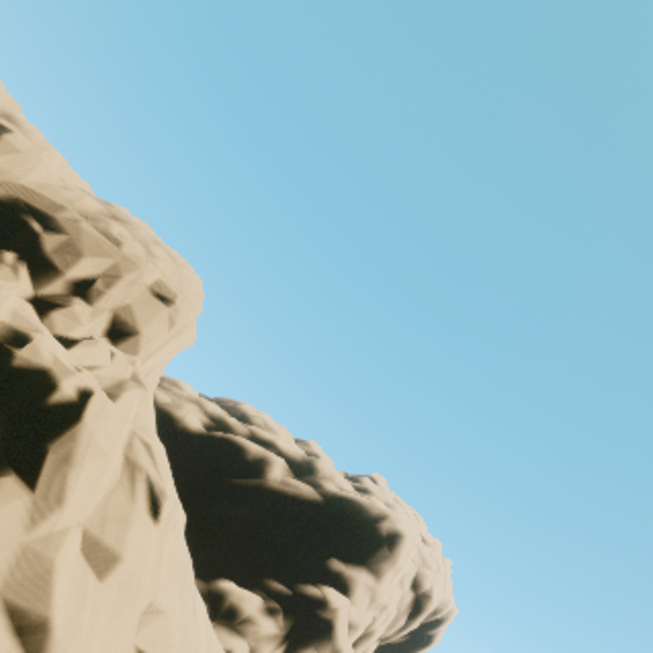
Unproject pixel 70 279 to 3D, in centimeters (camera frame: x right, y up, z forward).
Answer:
(-682, 105, 1835)

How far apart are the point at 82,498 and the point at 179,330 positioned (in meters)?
10.6

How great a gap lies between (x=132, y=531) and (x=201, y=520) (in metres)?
17.7

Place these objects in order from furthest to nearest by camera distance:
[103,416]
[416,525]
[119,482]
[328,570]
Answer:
[416,525] > [328,570] > [103,416] > [119,482]

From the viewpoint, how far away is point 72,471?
10.8 meters

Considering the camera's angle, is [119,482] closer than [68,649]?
No

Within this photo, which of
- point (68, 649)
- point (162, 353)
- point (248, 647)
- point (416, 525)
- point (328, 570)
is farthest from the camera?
point (416, 525)

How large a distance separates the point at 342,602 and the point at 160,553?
1927 centimetres

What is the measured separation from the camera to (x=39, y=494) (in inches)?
395

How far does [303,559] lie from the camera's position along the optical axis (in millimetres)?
29203

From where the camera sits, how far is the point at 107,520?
1069 centimetres

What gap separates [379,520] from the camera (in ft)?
105

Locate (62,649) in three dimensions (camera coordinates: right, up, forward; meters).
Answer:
(-3.44, -4.19, 7.97)

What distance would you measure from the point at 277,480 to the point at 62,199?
603 inches

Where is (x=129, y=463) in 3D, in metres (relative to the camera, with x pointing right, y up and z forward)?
(-3.78, -2.70, 12.44)

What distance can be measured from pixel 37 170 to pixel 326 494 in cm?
1870

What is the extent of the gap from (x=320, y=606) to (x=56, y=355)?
1898 cm

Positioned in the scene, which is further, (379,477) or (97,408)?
(379,477)

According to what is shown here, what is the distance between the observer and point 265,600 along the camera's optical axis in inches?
1024

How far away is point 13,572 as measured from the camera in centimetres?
854

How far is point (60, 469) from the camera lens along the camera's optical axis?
35.1 feet

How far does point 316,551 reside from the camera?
29.5 meters

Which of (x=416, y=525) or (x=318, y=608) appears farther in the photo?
(x=416, y=525)
